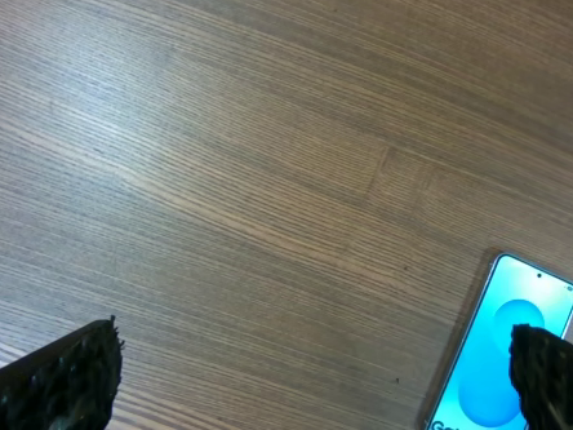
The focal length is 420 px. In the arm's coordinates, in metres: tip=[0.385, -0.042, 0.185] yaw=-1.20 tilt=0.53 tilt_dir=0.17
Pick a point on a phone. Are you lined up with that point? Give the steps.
Phone: at (527, 296)
Spot straight below the gripper: (288, 263)
Offset right in the image ≈ 0.174 m
Offset up in the image ≈ -0.024 m
Image right, in the arm's axes = (cos(yaw), sin(yaw)) = (cos(-1.20), sin(-1.20)) = (0.362, -0.932)
Image up, in the arm's axes = (-sin(yaw), cos(yaw)) = (0.932, 0.362)
Move = offset right · image right + offset up · image up = 0.174 · (0.362, -0.932) + (-0.024) · (0.932, 0.362) = (0.041, -0.171) m
Target = tip + move = (0.385, -0.042) + (0.041, -0.171) = (0.426, -0.213) m
Distance to move = √(0.041² + (-0.171)²) = 0.176 m
Lined up (within 0.02 m)? 0.176 ≥ 0.02, so no
